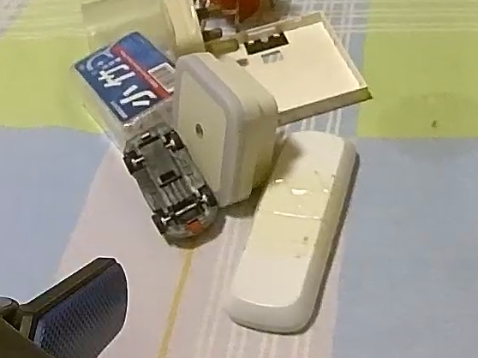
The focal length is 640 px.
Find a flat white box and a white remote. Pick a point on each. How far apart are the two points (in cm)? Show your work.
Flat white box: at (305, 68), depth: about 40.6 cm
White remote: at (293, 236), depth: about 29.4 cm
Offset in the image plane: about 8.6 cm
Depth offset = 40.6 - 29.4 = 11.2 cm
Straight-line distance = sqrt(offset in the image plane^2 + depth offset^2) = sqrt(8.6^2 + 11.2^2) = 14.1 cm
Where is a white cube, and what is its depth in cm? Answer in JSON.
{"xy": [222, 130], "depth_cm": 30.2}
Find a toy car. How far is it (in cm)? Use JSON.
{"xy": [171, 186], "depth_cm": 31.8}
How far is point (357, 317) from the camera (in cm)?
27.7
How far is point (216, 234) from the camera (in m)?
0.316
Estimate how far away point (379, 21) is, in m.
0.435
